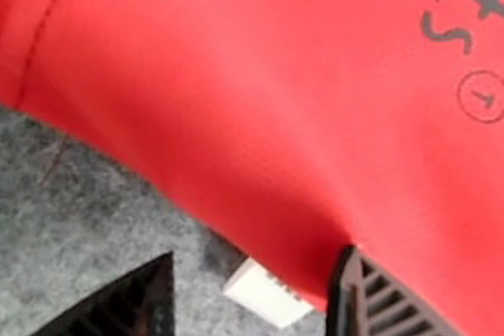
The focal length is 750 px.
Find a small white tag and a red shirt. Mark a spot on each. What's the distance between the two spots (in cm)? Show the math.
Small white tag: pixel (265, 290), depth ≈ 14.5 cm
Red shirt: pixel (378, 15), depth ≈ 14.6 cm
Difference in the image plane ≈ 5.8 cm
Depth difference = 14.6 − 14.5 = 0.1 cm
Total distance = √(difference in the image plane² + depth difference²) = √(5.8² + 0.1²) = 5.8 cm
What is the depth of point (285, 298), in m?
0.146
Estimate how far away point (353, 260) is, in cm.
12.2
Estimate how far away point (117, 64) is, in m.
0.130
